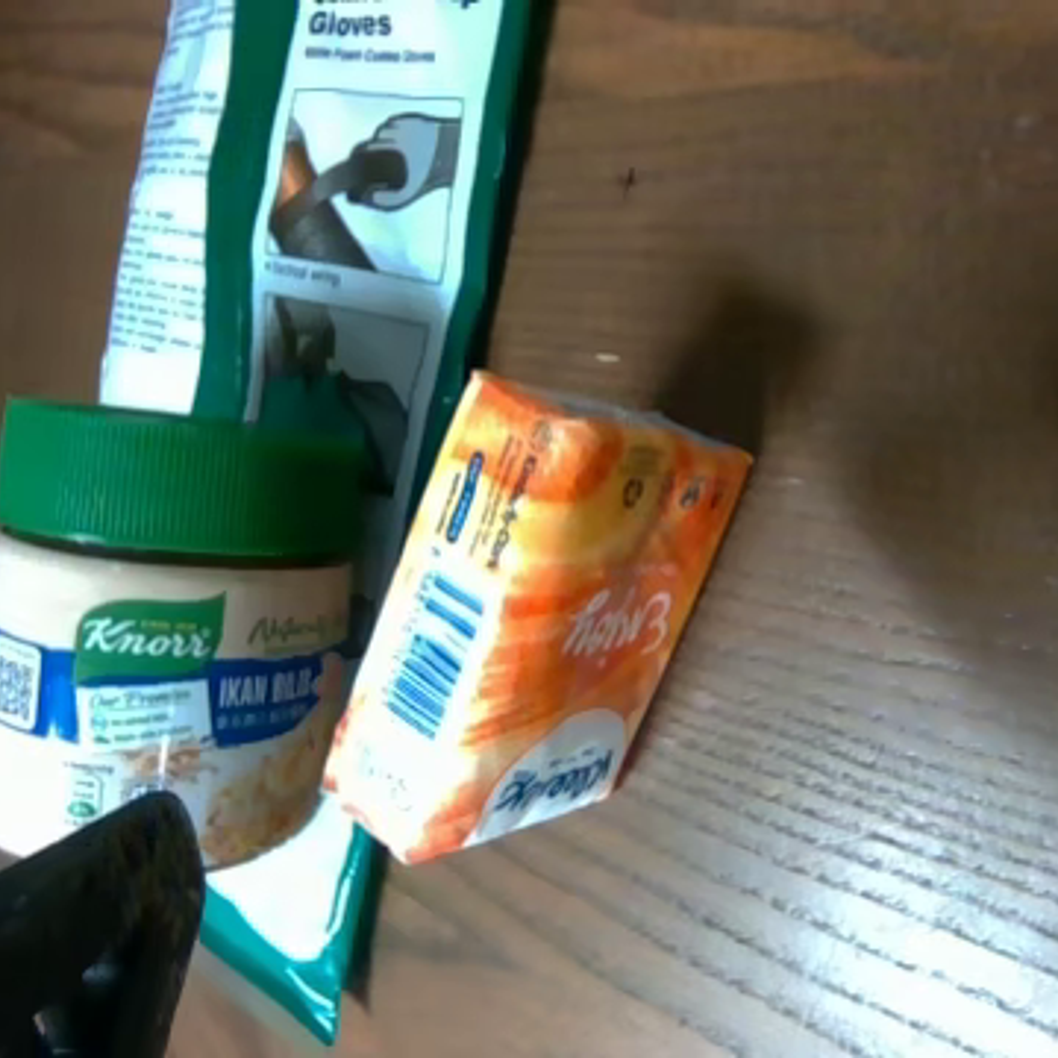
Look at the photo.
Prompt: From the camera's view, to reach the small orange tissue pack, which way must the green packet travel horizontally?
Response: right

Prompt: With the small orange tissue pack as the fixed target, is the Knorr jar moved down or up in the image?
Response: up

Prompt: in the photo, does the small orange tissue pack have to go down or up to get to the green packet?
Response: up

